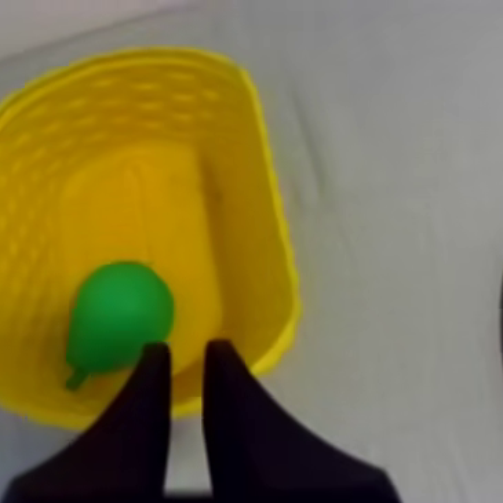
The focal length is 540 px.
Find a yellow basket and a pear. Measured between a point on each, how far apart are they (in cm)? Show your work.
Yellow basket: at (268, 179), depth ≈ 29.2 cm
Pear: at (120, 316), depth ≈ 35.5 cm
Difference across the image ≈ 12.0 cm
Depth difference = 35.5 - 29.2 = 6.3 cm
Straight-line distance = sqrt(difference across the image^2 + depth difference^2) = sqrt(12.0^2 + 6.3^2) = 13.6 cm
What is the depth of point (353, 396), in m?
0.364
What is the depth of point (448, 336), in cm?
36.0
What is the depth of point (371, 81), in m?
0.411
